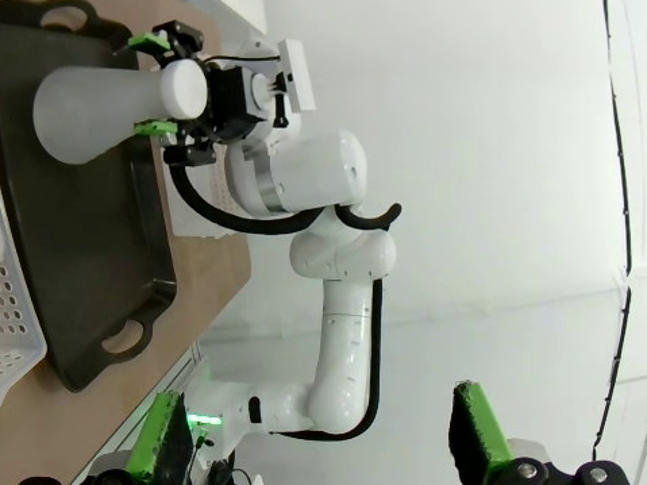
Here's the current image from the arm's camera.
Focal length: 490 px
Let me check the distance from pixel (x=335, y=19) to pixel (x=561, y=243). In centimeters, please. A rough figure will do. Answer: 110cm
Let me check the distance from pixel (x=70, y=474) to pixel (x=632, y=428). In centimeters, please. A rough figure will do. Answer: 208cm
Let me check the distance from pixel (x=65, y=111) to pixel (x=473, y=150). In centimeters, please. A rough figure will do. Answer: 140cm
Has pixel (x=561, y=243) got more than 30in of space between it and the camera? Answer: Yes
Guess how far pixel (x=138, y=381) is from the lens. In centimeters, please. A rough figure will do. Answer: 59cm
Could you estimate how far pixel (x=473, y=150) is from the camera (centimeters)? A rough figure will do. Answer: 158cm
